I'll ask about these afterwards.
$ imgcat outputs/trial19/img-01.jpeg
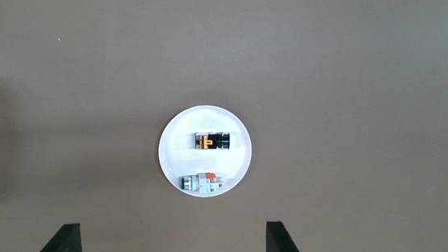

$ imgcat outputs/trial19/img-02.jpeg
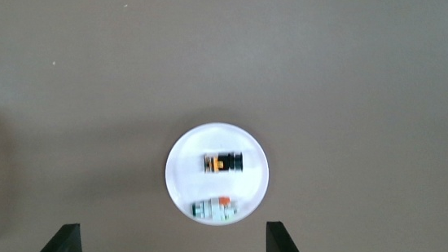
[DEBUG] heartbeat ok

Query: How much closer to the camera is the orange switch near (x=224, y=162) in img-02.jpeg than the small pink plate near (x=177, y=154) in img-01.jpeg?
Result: 8.9 centimetres
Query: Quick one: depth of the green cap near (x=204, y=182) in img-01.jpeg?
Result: About 62.1 centimetres
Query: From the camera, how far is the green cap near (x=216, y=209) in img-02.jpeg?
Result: About 55.9 centimetres
